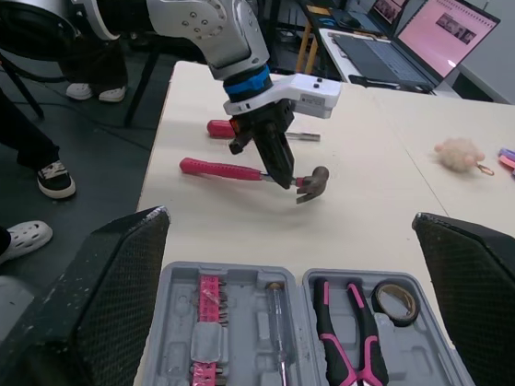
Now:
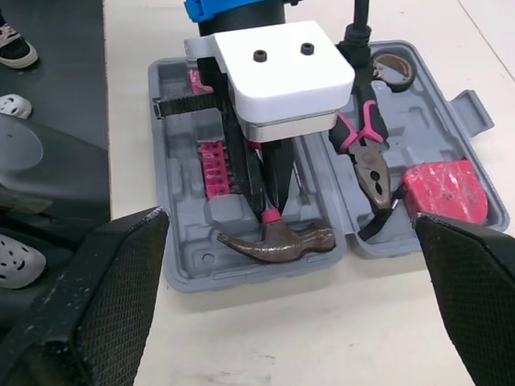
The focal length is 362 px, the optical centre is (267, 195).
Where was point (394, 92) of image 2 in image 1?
[397, 327]
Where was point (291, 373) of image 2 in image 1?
out of view
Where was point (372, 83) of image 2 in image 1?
[375, 315]
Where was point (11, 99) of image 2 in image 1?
[36, 226]
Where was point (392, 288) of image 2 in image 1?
out of view
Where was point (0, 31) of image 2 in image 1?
[51, 166]
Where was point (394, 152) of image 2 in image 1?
out of view
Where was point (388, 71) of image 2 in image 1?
[392, 302]
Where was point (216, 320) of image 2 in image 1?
out of view
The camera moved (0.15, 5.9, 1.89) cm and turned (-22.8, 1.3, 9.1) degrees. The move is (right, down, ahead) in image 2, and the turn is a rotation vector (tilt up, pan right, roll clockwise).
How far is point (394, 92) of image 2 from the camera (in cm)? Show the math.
Same point in image 1: (397, 327)
Lens distortion: small
Without the rotation = (397, 327) rotated by (22.8, -1.3, -9.1) degrees = (389, 158)
Disparity in y = 158 - 92 = 66 px
Pixels from centre = 158 - 195 = -37 px
Depth = (focal length * move down - pixels from centre * move ahead) / disparity = (362 * 5.9 - (-37) * 1.89) / 66 = (2135.8 - (-69.93)) / 66 = 2205.73 / 66 = 33.4 cm
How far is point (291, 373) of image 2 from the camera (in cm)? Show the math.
Same point in image 1: out of view, so can't triangulate
Depth by eye ≈ 22.6 cm
